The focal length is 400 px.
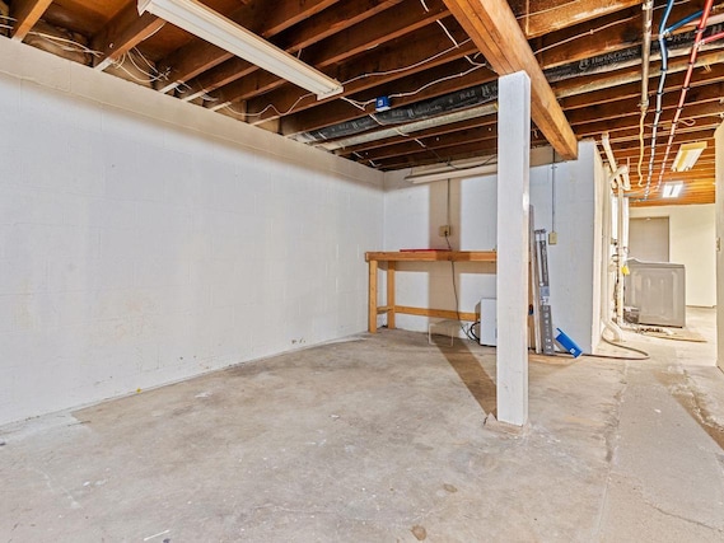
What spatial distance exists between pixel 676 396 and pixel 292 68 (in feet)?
12.4

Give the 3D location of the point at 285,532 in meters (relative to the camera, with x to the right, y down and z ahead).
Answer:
(-0.30, 1.02, 1.56)

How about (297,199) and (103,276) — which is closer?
(103,276)

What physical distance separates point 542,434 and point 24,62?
4068mm

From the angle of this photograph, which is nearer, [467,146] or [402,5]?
[402,5]

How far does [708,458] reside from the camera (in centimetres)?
224

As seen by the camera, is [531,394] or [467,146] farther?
[467,146]

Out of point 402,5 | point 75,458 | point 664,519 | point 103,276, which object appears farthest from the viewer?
point 103,276

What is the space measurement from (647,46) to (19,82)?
156 inches

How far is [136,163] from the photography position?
3.15m

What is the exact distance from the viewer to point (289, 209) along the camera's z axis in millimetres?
4521

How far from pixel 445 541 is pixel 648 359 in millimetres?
3955

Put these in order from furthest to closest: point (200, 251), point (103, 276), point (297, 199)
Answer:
1. point (297, 199)
2. point (200, 251)
3. point (103, 276)

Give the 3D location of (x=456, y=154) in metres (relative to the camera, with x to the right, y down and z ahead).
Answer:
(1.25, -1.56, 5.43)

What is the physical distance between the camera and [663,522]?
1.69 metres

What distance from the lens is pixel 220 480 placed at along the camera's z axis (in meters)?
1.91

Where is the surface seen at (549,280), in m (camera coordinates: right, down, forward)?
(2.17, 0.10, 4.76)

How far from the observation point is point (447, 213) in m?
5.66

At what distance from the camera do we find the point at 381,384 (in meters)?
3.40

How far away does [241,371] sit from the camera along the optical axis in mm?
3713

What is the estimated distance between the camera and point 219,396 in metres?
3.06

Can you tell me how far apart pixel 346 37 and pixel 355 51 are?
127mm

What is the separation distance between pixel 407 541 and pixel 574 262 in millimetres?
3956
